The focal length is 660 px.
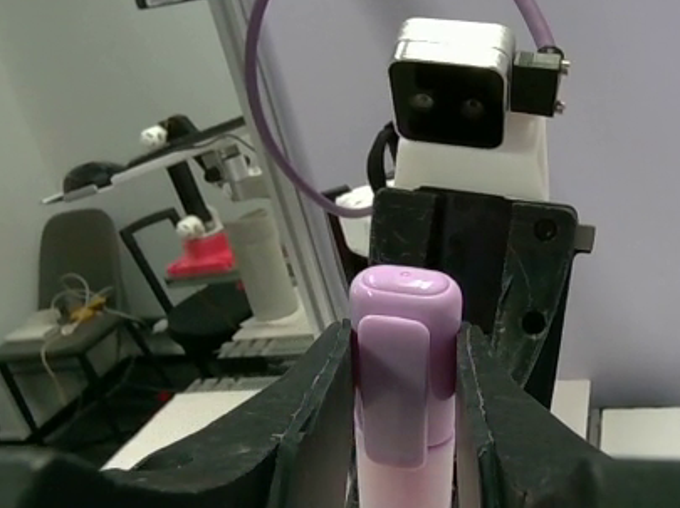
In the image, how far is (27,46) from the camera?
2598 mm

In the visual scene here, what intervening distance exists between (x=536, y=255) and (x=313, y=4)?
0.557m

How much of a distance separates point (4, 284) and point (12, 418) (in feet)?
1.723

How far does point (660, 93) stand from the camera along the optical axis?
0.597 metres

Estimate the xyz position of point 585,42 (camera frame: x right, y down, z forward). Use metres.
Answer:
(0.235, -0.204, 0.607)

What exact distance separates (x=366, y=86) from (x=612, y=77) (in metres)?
0.254

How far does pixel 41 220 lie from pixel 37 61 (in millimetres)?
635

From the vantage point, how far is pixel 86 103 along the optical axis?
2599 millimetres

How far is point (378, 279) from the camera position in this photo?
0.447ft

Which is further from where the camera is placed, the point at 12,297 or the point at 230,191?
the point at 12,297

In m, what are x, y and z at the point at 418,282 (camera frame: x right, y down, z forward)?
(0.016, 0.006, 0.134)

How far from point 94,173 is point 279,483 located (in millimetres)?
865

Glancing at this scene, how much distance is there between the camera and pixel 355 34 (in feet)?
2.268

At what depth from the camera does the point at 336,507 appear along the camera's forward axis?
0.376 ft

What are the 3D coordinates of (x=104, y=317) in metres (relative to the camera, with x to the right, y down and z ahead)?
(-0.906, 0.250, 2.716)

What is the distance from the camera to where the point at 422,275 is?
137mm

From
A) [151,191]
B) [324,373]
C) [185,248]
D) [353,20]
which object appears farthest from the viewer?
[151,191]

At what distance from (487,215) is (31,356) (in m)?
2.672

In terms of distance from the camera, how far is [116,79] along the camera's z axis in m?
2.502

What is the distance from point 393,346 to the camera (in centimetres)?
13.3

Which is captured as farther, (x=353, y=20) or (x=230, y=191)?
(x=230, y=191)

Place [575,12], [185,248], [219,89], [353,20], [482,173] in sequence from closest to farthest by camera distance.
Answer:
[482,173] < [575,12] < [353,20] < [185,248] < [219,89]
